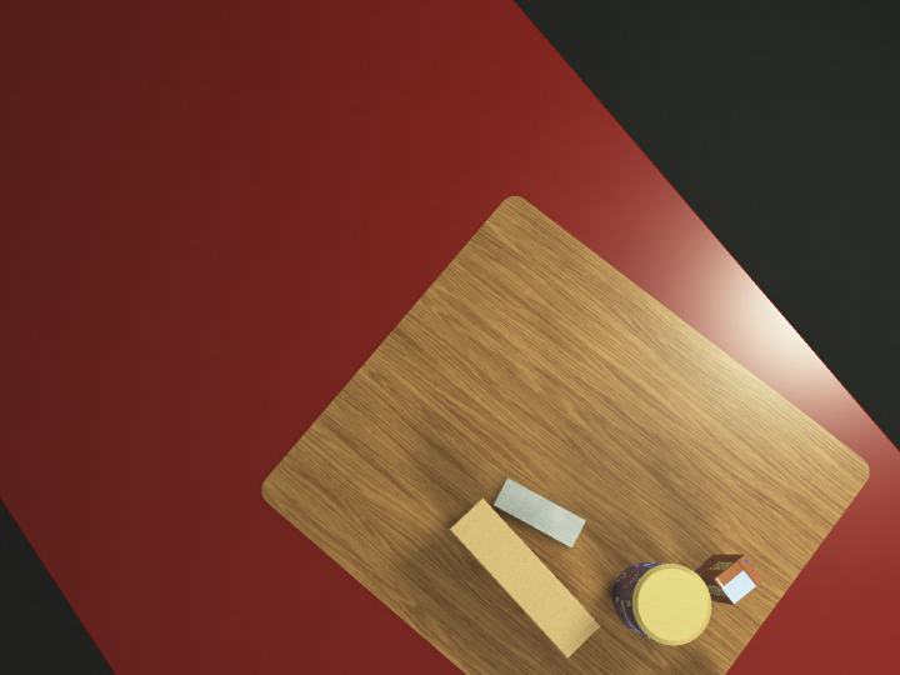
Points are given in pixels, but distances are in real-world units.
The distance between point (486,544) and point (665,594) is 0.163 m.
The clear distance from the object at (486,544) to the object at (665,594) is 0.023 m.
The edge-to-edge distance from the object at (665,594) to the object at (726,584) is 0.010 m.
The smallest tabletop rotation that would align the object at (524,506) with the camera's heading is 58 deg.
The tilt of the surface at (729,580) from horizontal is 0 deg.
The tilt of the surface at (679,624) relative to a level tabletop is 0 deg.
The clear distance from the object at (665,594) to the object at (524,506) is 0.051 m.
